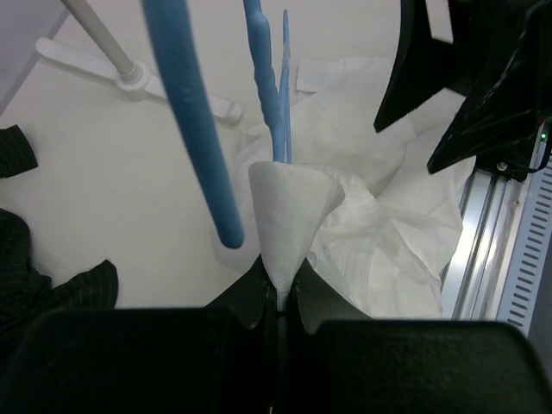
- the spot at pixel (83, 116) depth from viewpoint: 536 millimetres
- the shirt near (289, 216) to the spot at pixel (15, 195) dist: 578 millimetres
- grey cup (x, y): Grey cup not found
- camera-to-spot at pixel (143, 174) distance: 501 millimetres
